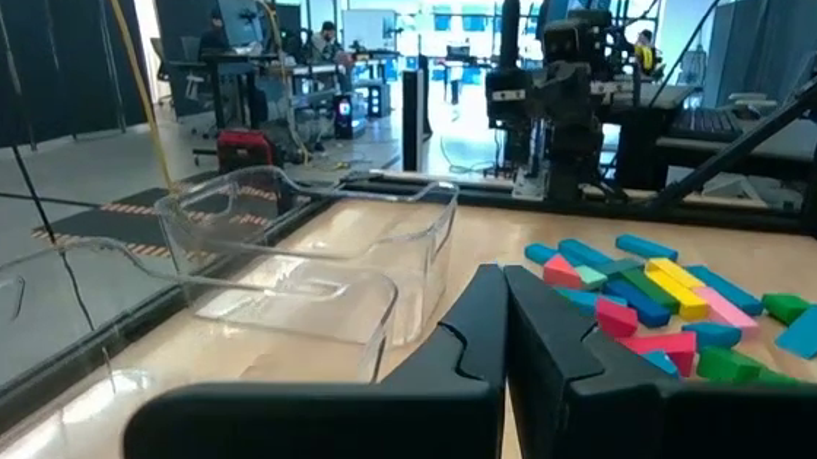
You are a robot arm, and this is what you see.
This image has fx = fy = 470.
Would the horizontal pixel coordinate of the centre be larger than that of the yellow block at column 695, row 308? no
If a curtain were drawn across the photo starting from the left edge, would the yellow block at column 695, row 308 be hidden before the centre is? no
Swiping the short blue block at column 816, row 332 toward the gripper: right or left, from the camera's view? left
